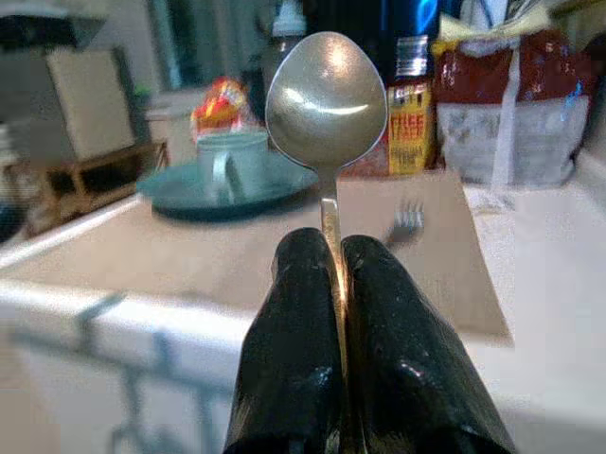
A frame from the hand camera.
Prompt: Say the depth of the spot at pixel (469, 298). Give it in mm. Just the number.
Response: 255

Prompt: The spot at pixel (369, 193) is how far from the camera (mm)? Just the number.
Response: 472

Prompt: In this picture, how far from the camera is the spoon seen at (328, 90) (mm)? Just the number.
Response: 135

Prompt: how far is it the spoon seen at (328, 90) to the spot at pixel (185, 371)
Give it in mm. Just the number.
Response: 232

